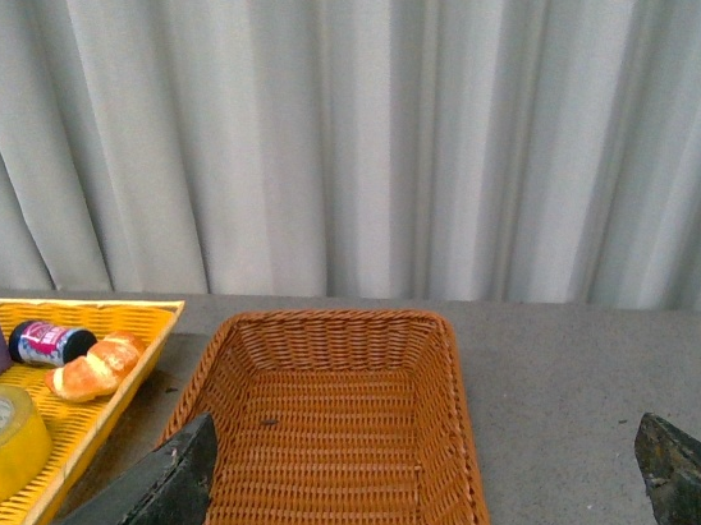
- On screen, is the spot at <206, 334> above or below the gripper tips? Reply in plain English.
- In the photo, the spot at <206, 334> is above the gripper tips.
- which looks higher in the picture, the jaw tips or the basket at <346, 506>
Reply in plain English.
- The jaw tips are higher in the picture.
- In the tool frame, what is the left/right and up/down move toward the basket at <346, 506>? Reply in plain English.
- It's 31 millimetres left and 266 millimetres down in the gripper's frame.
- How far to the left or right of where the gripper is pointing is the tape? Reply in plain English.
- 305 millimetres left.
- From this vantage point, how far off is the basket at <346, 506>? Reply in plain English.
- Close to 403 millimetres.
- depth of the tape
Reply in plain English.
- Its depth is about 408 millimetres.
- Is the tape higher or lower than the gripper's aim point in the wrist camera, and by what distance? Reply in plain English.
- Around 228 millimetres down, I think.
